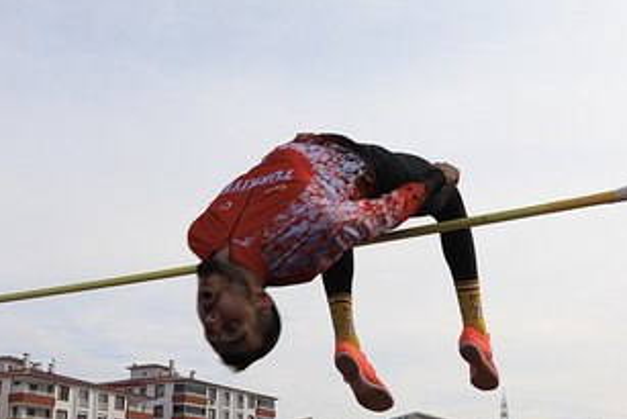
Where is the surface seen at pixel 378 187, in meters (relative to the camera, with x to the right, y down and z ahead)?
(0.25, -0.09, 3.76)

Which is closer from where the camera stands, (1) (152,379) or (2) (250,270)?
(2) (250,270)

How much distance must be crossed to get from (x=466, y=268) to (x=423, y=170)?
20.0 inches

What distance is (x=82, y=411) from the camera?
54210 mm

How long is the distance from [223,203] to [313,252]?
0.44 m

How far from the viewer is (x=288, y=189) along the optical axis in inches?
135

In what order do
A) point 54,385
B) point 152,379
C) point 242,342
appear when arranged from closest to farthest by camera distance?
point 242,342 → point 54,385 → point 152,379

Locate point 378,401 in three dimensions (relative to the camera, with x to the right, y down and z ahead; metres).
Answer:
(0.24, 0.70, 3.49)

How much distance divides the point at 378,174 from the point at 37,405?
50.4 metres

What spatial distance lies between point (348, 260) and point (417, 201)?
475 millimetres

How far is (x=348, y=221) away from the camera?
334 cm

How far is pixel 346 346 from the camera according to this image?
12.0ft

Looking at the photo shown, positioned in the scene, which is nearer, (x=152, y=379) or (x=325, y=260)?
(x=325, y=260)

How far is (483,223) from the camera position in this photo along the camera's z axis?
12.9 ft

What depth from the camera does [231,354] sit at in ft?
10.9

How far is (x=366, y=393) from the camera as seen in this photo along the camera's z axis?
3.49m

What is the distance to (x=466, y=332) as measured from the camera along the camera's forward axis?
12.6ft

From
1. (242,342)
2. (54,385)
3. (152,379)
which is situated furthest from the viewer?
(152,379)

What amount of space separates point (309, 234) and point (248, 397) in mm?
67682

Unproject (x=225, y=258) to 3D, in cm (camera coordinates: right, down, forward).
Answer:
(-30, 17, 337)

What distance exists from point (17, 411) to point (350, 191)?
164 ft

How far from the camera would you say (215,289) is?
3313mm
